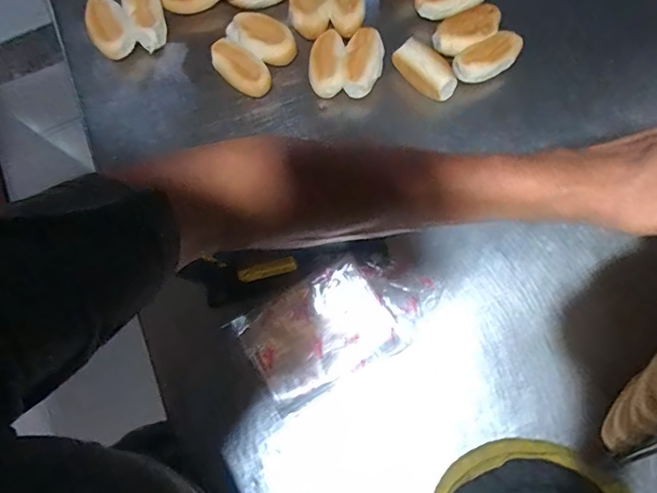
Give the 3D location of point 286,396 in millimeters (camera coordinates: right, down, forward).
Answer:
(-46, 164, 515)

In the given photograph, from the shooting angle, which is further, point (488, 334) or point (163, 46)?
point (163, 46)

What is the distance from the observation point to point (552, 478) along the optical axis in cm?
47.4

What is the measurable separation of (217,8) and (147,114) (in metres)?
0.174

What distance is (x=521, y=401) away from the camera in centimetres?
50.9

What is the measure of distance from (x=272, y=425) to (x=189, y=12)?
54.2 cm

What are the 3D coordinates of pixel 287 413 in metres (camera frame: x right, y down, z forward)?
(-0.045, 0.182, 0.513)

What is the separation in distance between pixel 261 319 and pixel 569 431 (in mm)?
348

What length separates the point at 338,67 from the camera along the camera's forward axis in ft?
1.890

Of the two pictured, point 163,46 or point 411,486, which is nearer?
point 411,486

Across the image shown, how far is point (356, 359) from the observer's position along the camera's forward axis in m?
0.519

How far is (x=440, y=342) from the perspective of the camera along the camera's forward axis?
1.718ft

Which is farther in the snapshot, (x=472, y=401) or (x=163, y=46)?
(x=163, y=46)

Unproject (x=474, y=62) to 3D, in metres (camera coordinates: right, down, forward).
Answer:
(0.175, -0.220, 0.563)

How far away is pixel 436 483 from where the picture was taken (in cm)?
49.6

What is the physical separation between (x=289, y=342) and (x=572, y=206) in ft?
1.091

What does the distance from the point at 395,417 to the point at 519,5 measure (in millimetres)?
559

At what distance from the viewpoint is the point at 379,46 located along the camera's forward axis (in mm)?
576

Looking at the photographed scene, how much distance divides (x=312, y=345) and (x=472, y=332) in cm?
18.0

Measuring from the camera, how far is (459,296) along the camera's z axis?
0.536m

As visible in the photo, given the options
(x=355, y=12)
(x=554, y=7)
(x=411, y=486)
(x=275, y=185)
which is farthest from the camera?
(x=554, y=7)

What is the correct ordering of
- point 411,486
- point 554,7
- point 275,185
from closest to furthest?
point 275,185
point 411,486
point 554,7

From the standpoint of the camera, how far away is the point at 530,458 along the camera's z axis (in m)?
0.483
